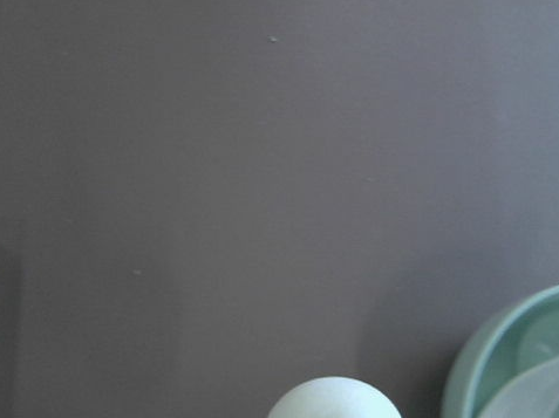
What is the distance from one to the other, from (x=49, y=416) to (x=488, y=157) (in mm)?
272

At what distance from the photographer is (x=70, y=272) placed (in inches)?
10.25

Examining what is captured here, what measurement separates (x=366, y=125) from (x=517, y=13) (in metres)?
0.139

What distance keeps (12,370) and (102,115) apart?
0.126 m

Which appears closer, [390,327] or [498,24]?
[390,327]

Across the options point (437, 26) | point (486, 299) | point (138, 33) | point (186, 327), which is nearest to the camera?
point (186, 327)

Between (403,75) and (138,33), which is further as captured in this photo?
(403,75)

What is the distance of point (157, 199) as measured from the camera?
0.903 ft

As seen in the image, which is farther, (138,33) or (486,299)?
(486,299)

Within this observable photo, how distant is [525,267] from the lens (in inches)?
12.54

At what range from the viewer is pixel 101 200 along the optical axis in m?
0.269

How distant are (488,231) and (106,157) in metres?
0.216

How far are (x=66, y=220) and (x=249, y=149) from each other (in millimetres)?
97

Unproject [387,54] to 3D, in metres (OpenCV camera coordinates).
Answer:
(0.064, -0.092, 0.321)

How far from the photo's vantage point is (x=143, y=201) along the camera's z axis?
0.273 meters

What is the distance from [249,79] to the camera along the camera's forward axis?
298 millimetres

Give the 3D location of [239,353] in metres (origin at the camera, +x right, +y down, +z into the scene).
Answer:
(-0.020, 0.072, 0.271)

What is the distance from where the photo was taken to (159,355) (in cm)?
26.2

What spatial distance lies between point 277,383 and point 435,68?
205mm

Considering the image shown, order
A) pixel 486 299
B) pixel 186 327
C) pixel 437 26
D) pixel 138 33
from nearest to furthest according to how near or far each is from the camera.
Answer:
pixel 186 327 → pixel 138 33 → pixel 486 299 → pixel 437 26

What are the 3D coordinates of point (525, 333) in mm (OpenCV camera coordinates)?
(127, 64, 276)

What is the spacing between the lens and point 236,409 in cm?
26.6

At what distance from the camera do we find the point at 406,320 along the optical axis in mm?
294
